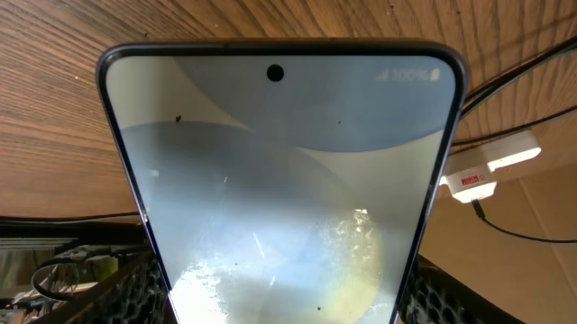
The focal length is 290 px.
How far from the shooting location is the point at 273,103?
0.063 meters

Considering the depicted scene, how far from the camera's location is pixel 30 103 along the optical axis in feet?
0.479

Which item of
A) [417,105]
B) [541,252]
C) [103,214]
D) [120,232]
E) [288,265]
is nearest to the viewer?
[417,105]

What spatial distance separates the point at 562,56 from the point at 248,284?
250 millimetres

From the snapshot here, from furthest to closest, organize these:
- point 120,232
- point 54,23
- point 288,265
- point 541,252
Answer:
point 541,252 > point 120,232 > point 54,23 > point 288,265

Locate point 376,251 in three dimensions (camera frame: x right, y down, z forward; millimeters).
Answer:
(24, 25, 80)

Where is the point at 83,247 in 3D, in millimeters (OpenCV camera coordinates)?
(-250, 104, 352)

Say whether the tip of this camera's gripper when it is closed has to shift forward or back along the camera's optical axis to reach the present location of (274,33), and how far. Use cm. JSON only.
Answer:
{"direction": "forward", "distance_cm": 4.0}

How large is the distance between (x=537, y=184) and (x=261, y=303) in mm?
788

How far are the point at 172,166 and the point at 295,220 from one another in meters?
0.034

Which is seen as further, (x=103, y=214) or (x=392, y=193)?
(x=103, y=214)

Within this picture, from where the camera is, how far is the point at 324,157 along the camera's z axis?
68mm

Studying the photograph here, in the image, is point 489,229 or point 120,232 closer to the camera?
point 120,232

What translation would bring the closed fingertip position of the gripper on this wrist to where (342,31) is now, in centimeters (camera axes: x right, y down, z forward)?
(2.6, -9.7, 4.6)

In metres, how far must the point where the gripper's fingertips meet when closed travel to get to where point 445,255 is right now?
0.738

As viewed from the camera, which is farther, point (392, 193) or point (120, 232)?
point (120, 232)

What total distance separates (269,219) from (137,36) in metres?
0.100

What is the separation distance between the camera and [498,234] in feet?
2.165

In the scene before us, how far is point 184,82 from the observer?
2.40 inches

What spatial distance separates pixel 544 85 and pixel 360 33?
198mm

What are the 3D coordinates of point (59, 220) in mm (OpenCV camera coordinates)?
(-256, 64, 322)

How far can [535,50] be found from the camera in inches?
7.40

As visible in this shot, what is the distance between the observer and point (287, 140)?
0.218ft

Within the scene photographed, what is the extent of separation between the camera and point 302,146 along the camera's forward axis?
67 mm

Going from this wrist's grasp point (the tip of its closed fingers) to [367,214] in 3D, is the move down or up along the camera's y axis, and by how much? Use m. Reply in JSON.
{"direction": "up", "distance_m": 0.020}

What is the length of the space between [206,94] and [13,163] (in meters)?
0.215

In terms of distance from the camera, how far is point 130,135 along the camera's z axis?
67mm
